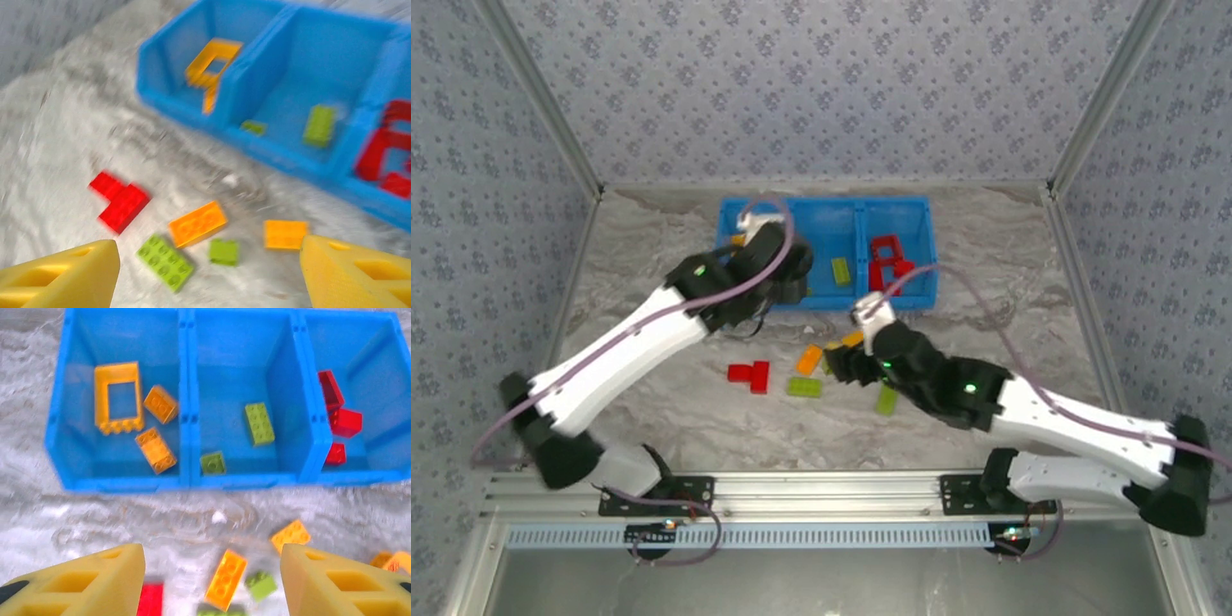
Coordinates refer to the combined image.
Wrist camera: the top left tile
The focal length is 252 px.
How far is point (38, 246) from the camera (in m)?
0.33
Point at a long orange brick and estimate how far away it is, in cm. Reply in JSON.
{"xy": [198, 223], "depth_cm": 29.9}
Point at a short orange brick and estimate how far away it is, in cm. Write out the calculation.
Pixel: (285, 234)
Opposite edges: (285, 249), (287, 220)
Apparent span = sqrt((287 - 285)**2 + (249 - 220)**2) = 29 px
Real span ~ 3.1 cm
Distance = focal length * real span / apparent span = 252 * 3.1 / 29 = 26.9 cm
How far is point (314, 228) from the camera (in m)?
0.30
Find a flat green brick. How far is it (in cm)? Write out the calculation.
Pixel: (165, 262)
Opposite edges: (146, 241), (186, 281)
Apparent span = sqrt((186 - 146)**2 + (281 - 241)**2) = 57 px
Real span ~ 6.5 cm
Distance = focal length * real span / apparent span = 252 * 6.5 / 57 = 28.7 cm
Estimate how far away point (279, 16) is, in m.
0.37
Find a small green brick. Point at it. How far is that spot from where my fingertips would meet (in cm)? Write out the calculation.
Where the fingertips would meet: at (209, 249), depth ~ 9.3 cm
Small green brick: at (224, 252), depth ~ 26.8 cm
Ahead = object depth - fingertip depth = 26.8 - 9.3 = 17.5 cm
Right of the fingertips ~ 1.8 cm
Down from the fingertips ~ 7.0 cm
Total distance = sqrt(ahead**2 + right**2 + down**2) = sqrt(17.5**2 + 1.8**2 + 7.0**2) = 18.9 cm
